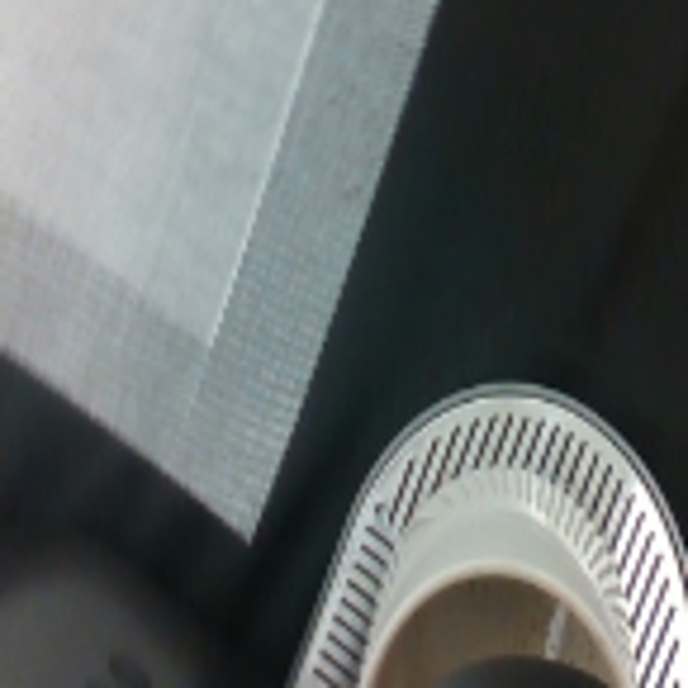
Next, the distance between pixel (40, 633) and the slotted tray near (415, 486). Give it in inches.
5.6 inches

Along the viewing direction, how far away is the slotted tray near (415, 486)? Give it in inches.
18.3 inches

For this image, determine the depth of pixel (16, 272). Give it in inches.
20.0 inches

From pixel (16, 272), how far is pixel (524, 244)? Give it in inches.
8.5 inches

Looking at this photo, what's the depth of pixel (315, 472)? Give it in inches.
19.4 inches

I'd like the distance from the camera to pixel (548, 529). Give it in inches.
17.2 inches

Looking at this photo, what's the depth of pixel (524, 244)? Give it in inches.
18.6 inches

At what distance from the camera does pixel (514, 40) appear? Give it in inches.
18.3 inches

